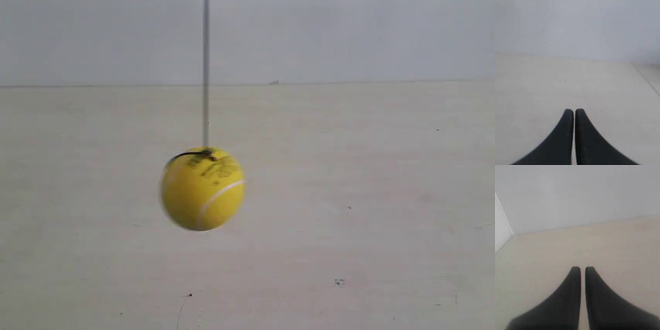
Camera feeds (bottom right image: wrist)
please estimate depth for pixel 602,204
about 62.7 cm
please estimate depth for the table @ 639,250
about 48.5 cm
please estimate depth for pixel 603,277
about 41.5 cm
